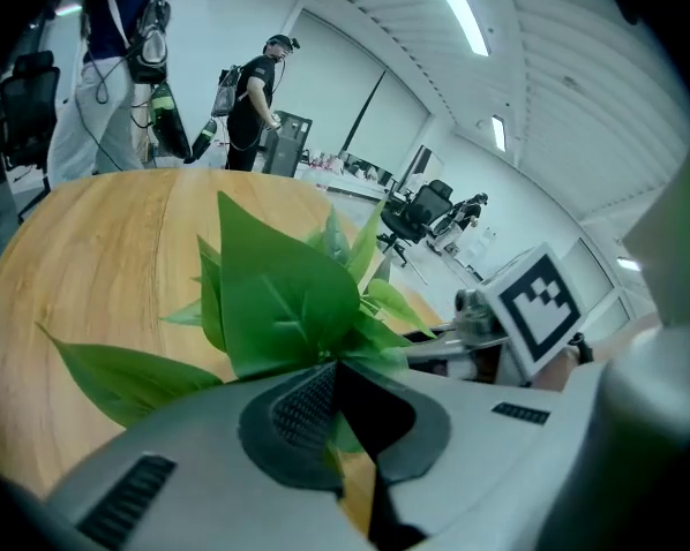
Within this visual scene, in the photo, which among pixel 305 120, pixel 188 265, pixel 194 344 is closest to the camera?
pixel 194 344

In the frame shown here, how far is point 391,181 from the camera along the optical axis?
13.389ft

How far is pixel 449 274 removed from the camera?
3.311 metres

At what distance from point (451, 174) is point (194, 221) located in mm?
5611

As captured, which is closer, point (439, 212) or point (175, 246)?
point (175, 246)

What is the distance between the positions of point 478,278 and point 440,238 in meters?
1.593

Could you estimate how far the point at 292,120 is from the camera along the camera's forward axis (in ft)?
5.309

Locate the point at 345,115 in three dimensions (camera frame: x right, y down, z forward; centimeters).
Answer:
(3.5, -288.4, 248.4)

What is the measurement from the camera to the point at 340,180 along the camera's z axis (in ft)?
10.696

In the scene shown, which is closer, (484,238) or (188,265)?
(188,265)

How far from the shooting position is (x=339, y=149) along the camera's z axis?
9.752 feet

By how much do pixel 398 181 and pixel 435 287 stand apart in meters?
2.915

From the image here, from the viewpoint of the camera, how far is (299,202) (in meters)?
0.553

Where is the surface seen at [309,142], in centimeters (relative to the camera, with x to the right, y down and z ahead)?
(-59.9, -233.5, 256.9)

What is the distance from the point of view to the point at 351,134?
2809mm

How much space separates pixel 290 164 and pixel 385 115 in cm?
253.5

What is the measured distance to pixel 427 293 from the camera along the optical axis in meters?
2.407

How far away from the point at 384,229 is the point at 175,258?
3119 millimetres

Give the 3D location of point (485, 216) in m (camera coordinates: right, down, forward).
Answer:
(3.583, -1.499, 3.664)

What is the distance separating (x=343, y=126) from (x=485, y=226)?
404.2cm

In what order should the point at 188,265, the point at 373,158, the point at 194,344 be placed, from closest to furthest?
the point at 194,344, the point at 188,265, the point at 373,158

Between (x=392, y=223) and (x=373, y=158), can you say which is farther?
(x=373, y=158)

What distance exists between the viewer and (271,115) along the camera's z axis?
39.08 inches
